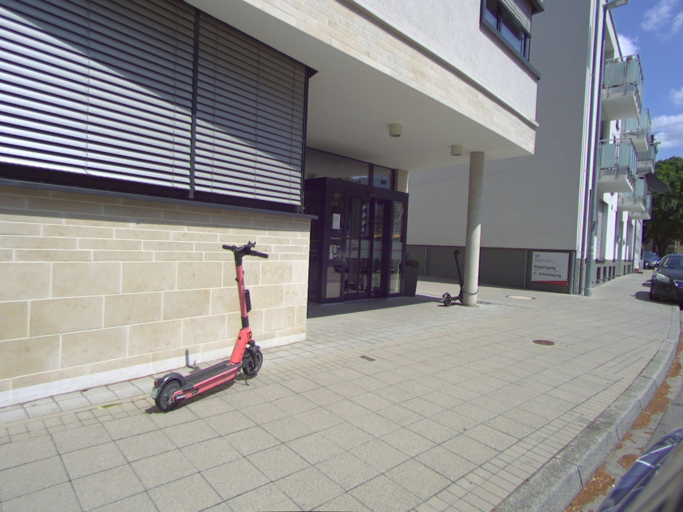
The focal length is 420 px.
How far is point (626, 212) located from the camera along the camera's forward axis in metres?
24.8

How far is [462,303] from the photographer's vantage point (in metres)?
9.67

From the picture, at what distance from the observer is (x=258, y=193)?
4693 mm

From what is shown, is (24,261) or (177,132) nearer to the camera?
(24,261)

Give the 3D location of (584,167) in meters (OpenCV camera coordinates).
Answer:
(7.57, -2.69, 13.87)

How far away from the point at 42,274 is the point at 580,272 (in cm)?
1487

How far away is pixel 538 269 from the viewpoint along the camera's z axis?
14.9m

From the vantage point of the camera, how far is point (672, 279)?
518 inches

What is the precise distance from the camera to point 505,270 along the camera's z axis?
1614 centimetres

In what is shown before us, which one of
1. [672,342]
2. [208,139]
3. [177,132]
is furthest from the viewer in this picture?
[672,342]

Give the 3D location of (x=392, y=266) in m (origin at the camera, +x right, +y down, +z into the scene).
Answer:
(1.18, 0.24, 10.12)

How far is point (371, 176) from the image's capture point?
11242 millimetres

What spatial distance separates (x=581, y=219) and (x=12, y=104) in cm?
1477

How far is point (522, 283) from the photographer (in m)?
15.5

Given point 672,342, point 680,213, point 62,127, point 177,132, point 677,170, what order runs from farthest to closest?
point 677,170
point 680,213
point 672,342
point 177,132
point 62,127

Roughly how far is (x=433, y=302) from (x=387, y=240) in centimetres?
171

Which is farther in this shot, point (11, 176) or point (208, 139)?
point (208, 139)

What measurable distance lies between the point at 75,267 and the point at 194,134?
1631mm

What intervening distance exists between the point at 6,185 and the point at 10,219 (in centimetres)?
23

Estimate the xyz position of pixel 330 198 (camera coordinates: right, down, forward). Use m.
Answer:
(-0.23, -1.10, 8.39)

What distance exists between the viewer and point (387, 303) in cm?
913

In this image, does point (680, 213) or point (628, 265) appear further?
point (680, 213)

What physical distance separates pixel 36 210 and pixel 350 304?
6.20 metres
